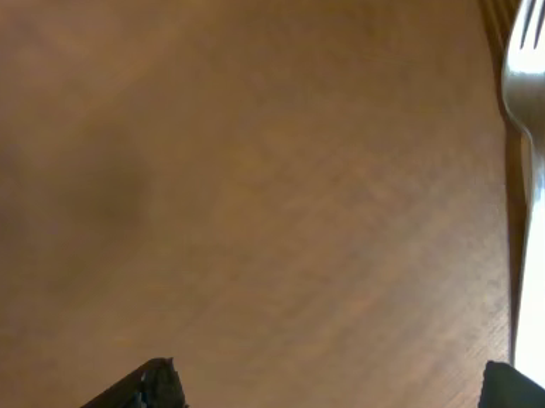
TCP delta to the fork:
9.8 cm to the right, then 6.1 cm up, then 15.7 cm forward.
